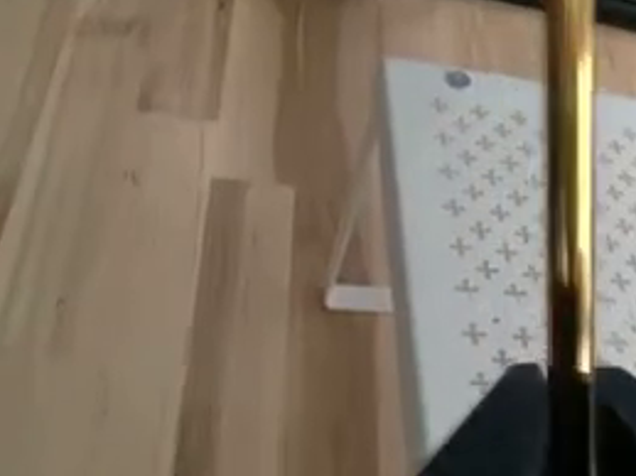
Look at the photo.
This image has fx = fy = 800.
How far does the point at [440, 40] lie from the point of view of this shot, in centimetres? 57.1 centimetres
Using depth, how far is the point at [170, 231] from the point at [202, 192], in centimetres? 3.1 centimetres
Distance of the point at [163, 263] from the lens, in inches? 16.5 inches
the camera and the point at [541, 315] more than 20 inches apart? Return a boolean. False
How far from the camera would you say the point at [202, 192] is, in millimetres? 450 millimetres
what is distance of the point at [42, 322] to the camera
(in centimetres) 39.0 centimetres
